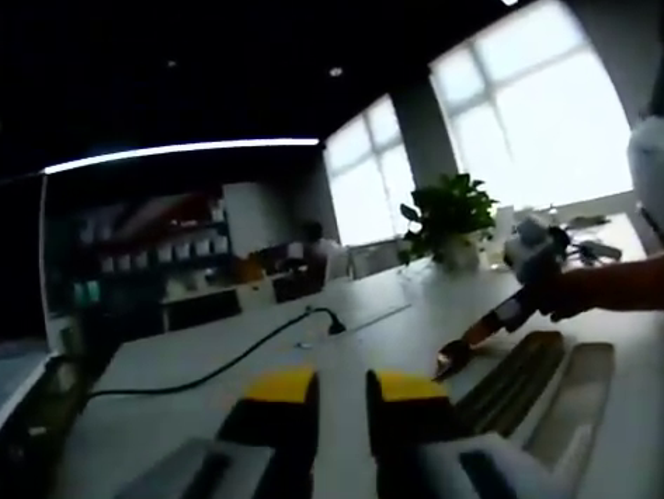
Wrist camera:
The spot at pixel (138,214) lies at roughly 409 cm from the camera.
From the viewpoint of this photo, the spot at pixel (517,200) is 220 cm away.
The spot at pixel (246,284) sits 281 cm from the camera.
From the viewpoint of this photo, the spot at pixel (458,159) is 263 cm away.
